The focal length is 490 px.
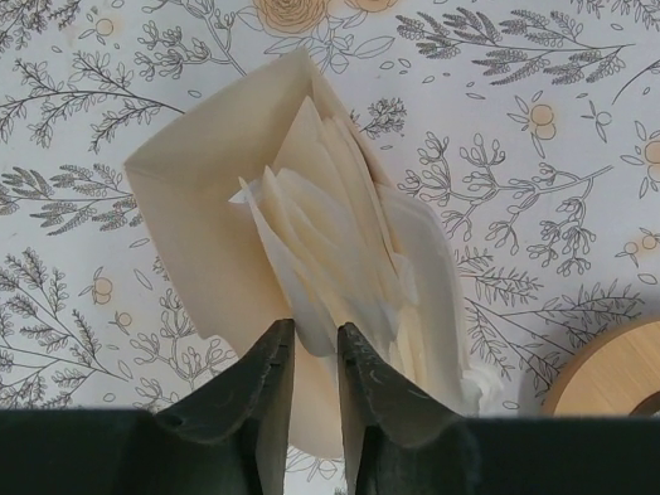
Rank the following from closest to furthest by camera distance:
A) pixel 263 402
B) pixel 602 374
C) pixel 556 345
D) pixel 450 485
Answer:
pixel 450 485
pixel 263 402
pixel 602 374
pixel 556 345

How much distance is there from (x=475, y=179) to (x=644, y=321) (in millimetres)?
97

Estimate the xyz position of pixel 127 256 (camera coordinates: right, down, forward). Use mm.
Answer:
(-104, 5, 249)

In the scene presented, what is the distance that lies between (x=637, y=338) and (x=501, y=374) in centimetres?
6.1

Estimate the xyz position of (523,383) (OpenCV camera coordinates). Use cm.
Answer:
(9.5, 6.7, 23.9)

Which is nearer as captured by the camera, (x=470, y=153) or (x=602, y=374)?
(x=602, y=374)

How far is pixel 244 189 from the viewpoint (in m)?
0.137

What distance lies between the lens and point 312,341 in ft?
0.465

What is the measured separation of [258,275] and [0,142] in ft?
0.654

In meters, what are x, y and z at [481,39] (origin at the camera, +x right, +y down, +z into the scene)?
(0.074, -0.101, 0.244)

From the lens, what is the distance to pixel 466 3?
0.245 meters

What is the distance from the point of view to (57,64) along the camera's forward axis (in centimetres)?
25.3

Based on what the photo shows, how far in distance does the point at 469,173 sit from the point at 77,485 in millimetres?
234

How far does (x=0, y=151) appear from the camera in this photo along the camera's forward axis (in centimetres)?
25.4

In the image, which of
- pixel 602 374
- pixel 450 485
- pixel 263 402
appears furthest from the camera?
pixel 602 374

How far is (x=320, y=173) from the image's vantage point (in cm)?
13.5

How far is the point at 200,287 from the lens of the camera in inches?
5.20

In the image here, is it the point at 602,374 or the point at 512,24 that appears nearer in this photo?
the point at 602,374

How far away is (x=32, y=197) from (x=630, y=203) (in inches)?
11.83

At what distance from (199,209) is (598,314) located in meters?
0.201

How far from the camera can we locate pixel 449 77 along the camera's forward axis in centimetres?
24.4

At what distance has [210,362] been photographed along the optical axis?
0.246m
